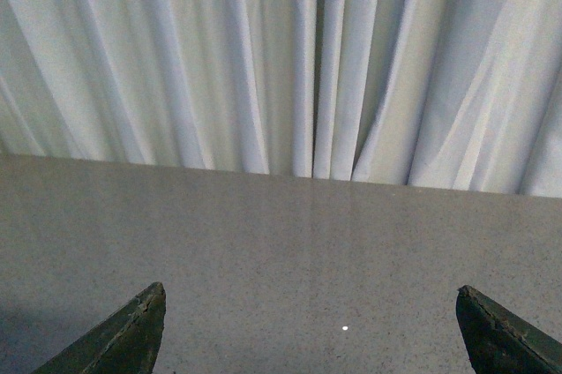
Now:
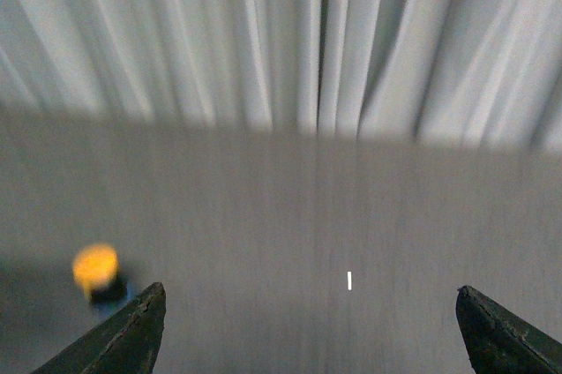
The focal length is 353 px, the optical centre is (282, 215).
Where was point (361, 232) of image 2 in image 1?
[356, 278]
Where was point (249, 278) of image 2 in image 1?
[244, 324]
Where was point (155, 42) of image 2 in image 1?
[160, 98]
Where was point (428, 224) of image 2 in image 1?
[422, 270]
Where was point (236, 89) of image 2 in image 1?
[234, 141]
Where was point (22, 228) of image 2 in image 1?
[18, 272]
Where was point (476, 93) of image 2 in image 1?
[462, 147]
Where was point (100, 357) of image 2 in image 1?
on the gripper
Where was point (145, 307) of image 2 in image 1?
on the gripper
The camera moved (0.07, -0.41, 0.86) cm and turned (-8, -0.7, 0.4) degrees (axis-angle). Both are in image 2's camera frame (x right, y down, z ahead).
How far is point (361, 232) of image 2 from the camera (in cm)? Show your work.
Match in image 1: (356, 278)
Lens distortion: small
Corrected for the turn = (356, 278) rotated by (8, 0.7, -0.4) degrees = (360, 228)
Disparity in y = 228 - 232 = -4 px, too small to triangulate
Estimated depth: about 40.1 cm
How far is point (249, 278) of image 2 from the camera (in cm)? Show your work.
Match in image 1: (244, 324)
Lens distortion: small
Corrected for the turn = (244, 324) rotated by (8, 0.7, -0.4) degrees = (250, 272)
Disparity in y = 272 - 278 = -6 px, too small to triangulate
Estimated depth: about 35.7 cm
